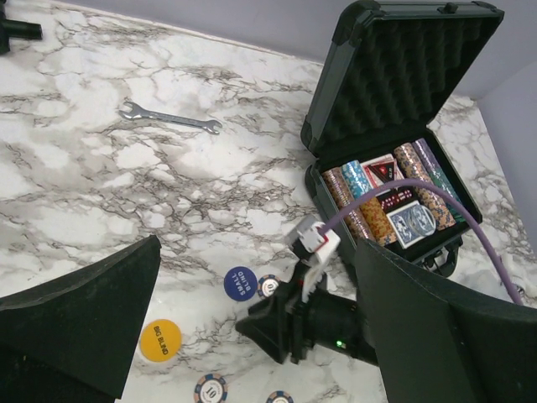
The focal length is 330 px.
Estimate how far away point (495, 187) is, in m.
0.77
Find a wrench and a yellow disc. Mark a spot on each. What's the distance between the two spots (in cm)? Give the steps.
Wrench: pixel (137, 112), depth ≈ 48.7 cm
Yellow disc: pixel (161, 335), depth ≈ 39.5 cm
Offset across the image ≈ 30.2 cm
Depth offset = 48.7 - 39.5 = 9.2 cm
Total distance = sqrt(offset across the image^2 + depth offset^2) = sqrt(30.2^2 + 9.2^2) = 31.6 cm
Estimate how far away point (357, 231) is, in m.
0.51
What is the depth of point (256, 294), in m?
0.46
